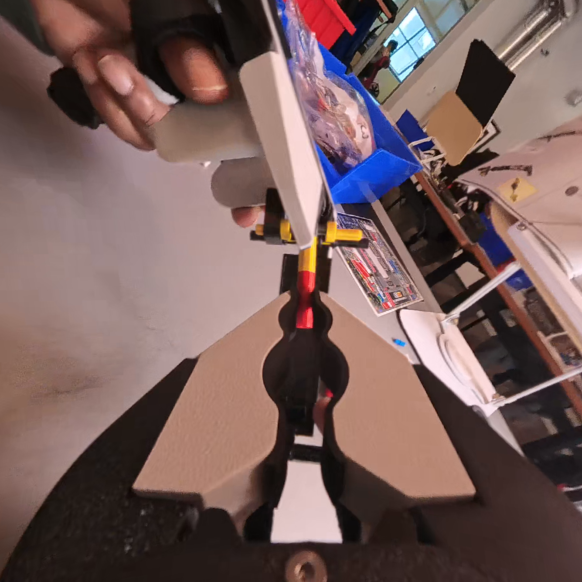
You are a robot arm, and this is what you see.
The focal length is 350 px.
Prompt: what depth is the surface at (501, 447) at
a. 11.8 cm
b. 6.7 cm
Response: b

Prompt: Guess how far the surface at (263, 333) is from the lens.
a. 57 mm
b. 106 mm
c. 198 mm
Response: b

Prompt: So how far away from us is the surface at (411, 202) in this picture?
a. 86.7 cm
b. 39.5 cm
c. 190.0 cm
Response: c

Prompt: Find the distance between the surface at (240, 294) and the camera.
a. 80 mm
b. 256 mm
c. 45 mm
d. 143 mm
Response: b

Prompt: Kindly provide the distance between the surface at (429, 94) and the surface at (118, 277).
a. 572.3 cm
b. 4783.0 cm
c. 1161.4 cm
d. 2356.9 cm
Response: a

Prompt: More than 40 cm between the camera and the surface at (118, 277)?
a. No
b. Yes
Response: a

